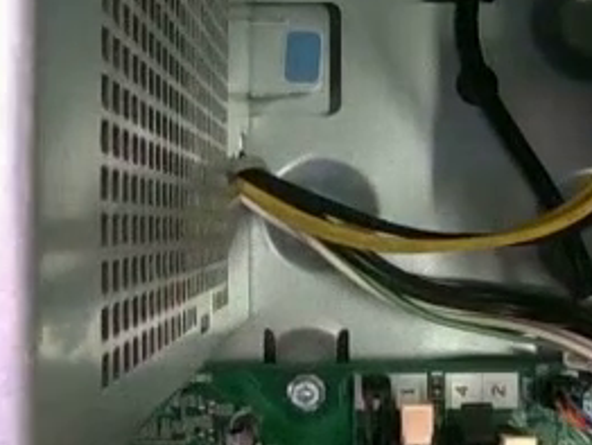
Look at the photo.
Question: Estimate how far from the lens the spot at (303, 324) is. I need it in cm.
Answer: 21.2 centimeters

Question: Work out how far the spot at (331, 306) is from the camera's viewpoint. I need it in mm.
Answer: 212 millimeters

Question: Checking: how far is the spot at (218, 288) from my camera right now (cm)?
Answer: 16.0 centimeters

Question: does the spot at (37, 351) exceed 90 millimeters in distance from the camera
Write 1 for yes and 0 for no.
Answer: 0

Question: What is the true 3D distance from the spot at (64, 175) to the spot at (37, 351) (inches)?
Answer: 0.6 inches

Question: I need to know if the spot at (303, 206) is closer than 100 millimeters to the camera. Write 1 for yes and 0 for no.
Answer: 0

